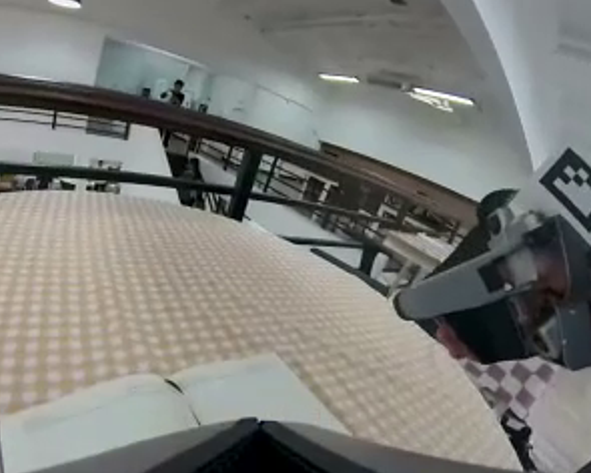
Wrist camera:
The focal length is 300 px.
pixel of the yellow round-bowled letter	not found
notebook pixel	(117, 413)
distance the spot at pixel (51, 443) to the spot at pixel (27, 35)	7.44 metres
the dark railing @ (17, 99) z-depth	0.55 metres
